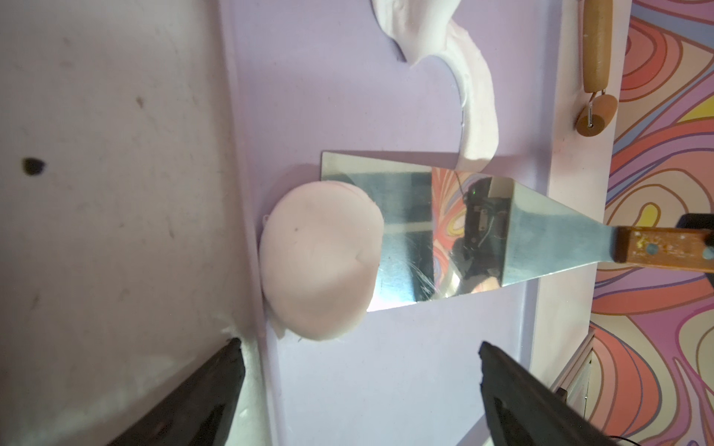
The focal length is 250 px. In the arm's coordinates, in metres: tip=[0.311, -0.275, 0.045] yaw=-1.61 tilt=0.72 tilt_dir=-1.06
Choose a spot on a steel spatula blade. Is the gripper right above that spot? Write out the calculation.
Steel spatula blade: at (445, 232)
Going straight down, the gripper lands at: (319, 325)
Gap right in the picture ≈ 0.072 m
Gap up in the picture ≈ 0.037 m
Picture right, in the arm's axes = (cos(yaw), sin(yaw)) = (cos(-1.61), sin(-1.61)) = (-0.039, -0.999)
Picture up, in the arm's axes = (-sin(yaw), cos(yaw)) = (0.999, -0.039)
Move = gap right × picture right + gap up × picture up = 0.072 × (-0.039, -0.999) + 0.037 × (0.999, -0.039) = (0.034, -0.073) m
Goal = tip + move = (0.311, -0.275) + (0.034, -0.073) = (0.345, -0.348) m
Length of the move = √(0.034² + (-0.073)²) = 0.081 m
Lined up (within 0.02 m)? 0.081 ≥ 0.02, so no
